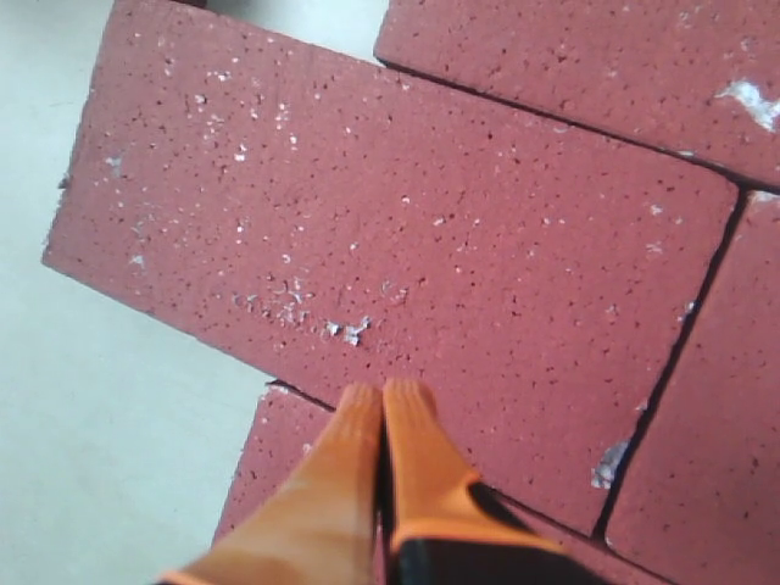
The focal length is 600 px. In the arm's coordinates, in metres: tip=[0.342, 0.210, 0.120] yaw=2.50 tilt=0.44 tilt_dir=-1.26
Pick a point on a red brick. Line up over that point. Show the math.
Red brick: pixel (631, 70)
Where the gripper would land: (475, 339)
Gap right in the picture ≈ 0.042 m
Gap up in the picture ≈ 0.085 m
Picture right, in the arm's axes = (cos(yaw), sin(yaw)) = (cos(2.50), sin(2.50)) = (-0.801, 0.598)
Picture up, in the arm's axes = (-sin(yaw), cos(yaw)) = (-0.598, -0.801)
Move = gap right * picture right + gap up * picture up = 0.042 * (-0.801, 0.598) + 0.085 * (-0.598, -0.801) = (-0.084, -0.043) m
Target = tip + move = (0.342, 0.210) + (-0.084, -0.043) = (0.258, 0.167) m
Distance to move = sqrt((-0.084)^2 + (-0.043)^2) = 0.094 m
Lined up before moving (within 0.02 m)? 0.094 >= 0.02, so no
